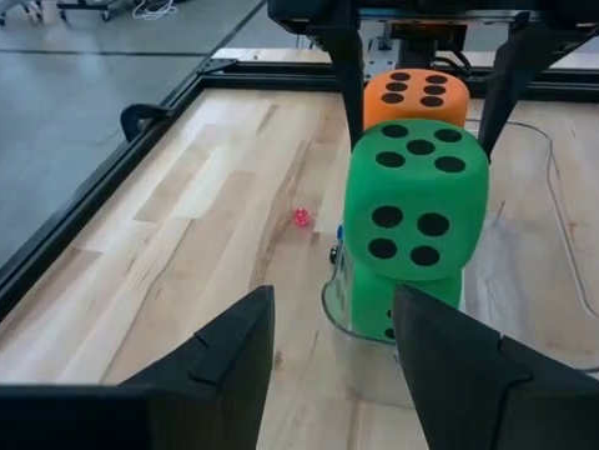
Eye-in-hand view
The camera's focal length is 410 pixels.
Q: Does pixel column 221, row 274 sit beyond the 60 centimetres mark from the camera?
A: No.
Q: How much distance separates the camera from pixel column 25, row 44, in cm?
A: About 395.2 centimetres.
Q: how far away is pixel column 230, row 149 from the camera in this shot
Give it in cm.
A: About 57.6 centimetres.
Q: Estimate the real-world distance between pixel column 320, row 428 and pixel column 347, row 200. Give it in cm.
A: About 17.3 centimetres apart.
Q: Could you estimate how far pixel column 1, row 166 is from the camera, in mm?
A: 2393 millimetres, roughly.
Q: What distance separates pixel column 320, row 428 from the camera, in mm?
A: Roughly 295 millimetres.
